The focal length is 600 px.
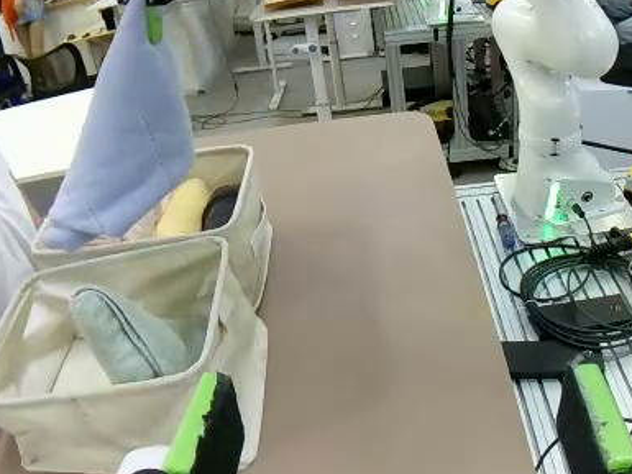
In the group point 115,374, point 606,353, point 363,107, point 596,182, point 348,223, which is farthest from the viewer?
point 363,107

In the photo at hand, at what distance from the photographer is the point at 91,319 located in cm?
48.7

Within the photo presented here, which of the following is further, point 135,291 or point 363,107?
point 363,107

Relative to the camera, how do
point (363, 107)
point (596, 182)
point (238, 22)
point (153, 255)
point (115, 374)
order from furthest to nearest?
point (238, 22), point (363, 107), point (596, 182), point (153, 255), point (115, 374)

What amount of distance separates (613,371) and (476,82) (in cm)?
235.3

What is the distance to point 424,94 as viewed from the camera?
3.409 m

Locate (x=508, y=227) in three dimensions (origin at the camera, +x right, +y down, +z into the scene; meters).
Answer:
(0.343, -0.017, 1.027)

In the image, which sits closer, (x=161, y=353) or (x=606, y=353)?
(x=161, y=353)

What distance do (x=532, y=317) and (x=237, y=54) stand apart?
5003 mm

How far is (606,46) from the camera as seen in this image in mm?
803

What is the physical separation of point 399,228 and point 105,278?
41.4 cm

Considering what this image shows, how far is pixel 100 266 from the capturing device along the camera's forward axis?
0.681 meters

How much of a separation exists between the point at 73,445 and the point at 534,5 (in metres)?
0.829

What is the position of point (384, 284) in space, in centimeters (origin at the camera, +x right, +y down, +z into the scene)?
(8.8, 6.1, 75.7)

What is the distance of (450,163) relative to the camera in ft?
9.288

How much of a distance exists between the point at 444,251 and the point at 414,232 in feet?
0.202

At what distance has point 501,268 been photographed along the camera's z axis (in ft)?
3.152

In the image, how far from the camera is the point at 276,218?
92.5 centimetres

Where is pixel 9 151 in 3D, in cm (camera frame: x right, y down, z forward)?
(-84.6, -22.5, 147.2)

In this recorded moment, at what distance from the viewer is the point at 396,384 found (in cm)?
61.7

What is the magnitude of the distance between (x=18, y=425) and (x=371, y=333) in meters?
0.407

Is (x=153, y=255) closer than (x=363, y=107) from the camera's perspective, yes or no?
Yes

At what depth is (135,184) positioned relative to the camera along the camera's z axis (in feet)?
1.808
